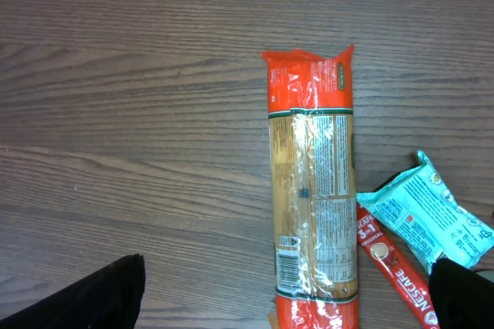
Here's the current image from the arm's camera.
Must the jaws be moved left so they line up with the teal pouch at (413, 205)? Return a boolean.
False
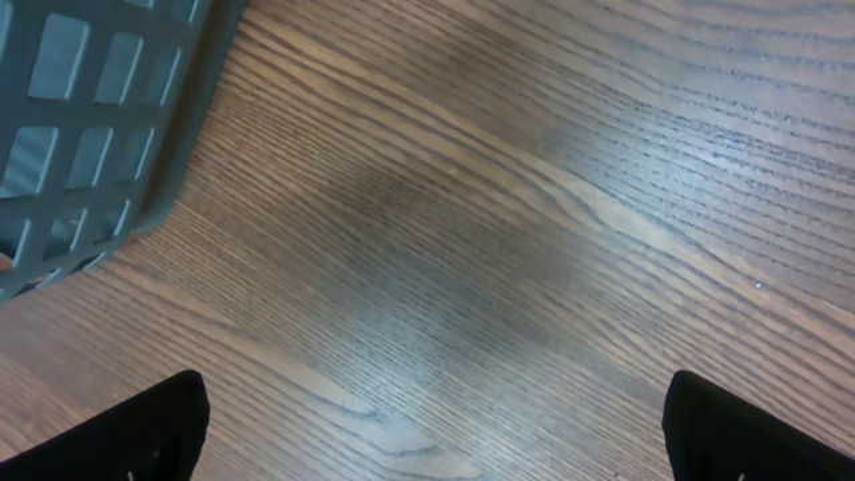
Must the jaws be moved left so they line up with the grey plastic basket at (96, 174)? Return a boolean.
True
